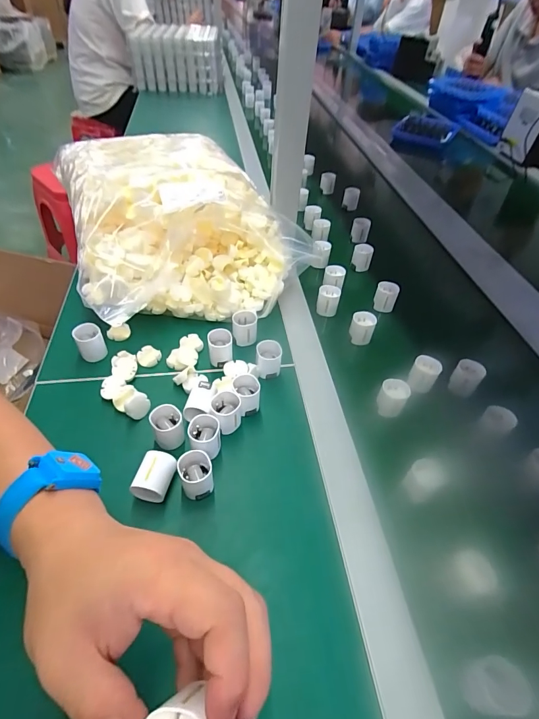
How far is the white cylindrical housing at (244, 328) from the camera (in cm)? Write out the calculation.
Endpoints: (244, 310), (244, 347)
Physical size ≈ 4.6 cm
Size in pixels = 347 - 310 = 37 px
Focal length ≈ 380 px
Depth = focal length * physical size / size in pixels = 380 * 4.6 / 37 = 47.2 cm
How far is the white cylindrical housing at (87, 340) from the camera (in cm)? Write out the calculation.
Endpoints: (81, 323), (99, 361)
Physical size ≈ 4.9 cm
Size in pixels = sqrt((99 - 81)^2 + (361 - 323)^2) = 42 px
Depth = focal length * physical size / size in pixels = 380 * 4.9 / 42 = 44.3 cm
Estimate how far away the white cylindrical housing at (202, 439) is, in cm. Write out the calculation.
Endpoints: (211, 414), (211, 459)
Physical size ≈ 4.4 cm
Size in pixels = 459 - 414 = 45 px
Depth = focal length * physical size / size in pixels = 380 * 4.4 / 45 = 37.2 cm
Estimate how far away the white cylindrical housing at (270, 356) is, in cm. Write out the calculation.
Endpoints: (268, 339), (268, 379)
Physical size ≈ 4.6 cm
Size in pixels = 379 - 339 = 40 px
Depth = focal length * physical size / size in pixels = 380 * 4.6 / 40 = 43.7 cm
